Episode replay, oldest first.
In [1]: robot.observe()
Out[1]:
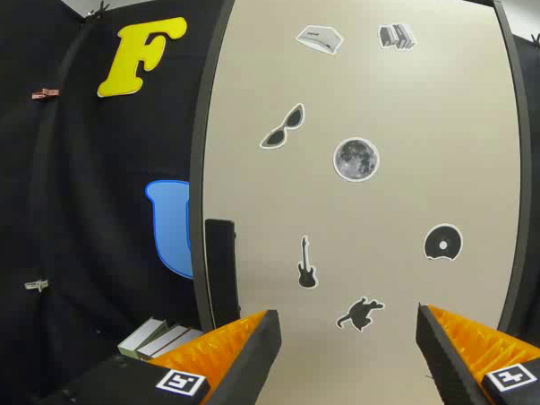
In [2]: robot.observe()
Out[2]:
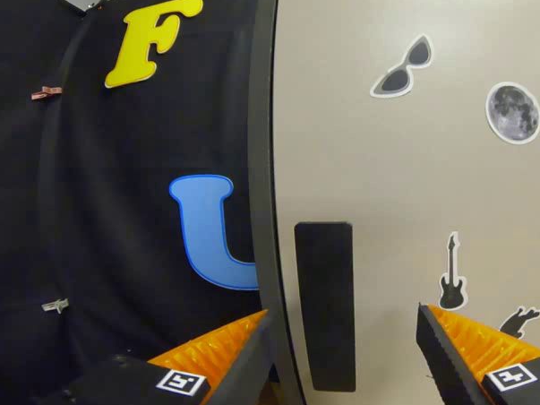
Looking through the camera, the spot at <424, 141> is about six inches away.
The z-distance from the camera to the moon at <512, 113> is five inches.
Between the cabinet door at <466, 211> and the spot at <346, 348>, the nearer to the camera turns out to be the cabinet door at <466, 211>.
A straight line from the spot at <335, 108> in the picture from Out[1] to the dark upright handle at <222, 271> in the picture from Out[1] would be nine inches long.
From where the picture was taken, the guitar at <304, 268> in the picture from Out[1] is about twelve inches away.
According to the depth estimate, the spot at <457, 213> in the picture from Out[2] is six inches from the camera.
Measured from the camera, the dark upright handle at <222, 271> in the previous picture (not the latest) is twelve inches away.
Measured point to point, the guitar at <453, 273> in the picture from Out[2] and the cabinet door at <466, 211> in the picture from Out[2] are two inches apart.
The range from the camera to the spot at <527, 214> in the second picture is six inches.
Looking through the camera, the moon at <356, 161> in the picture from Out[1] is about eleven inches away.
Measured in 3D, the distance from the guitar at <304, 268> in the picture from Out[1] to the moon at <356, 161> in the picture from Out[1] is five inches.
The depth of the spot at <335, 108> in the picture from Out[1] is eleven inches.
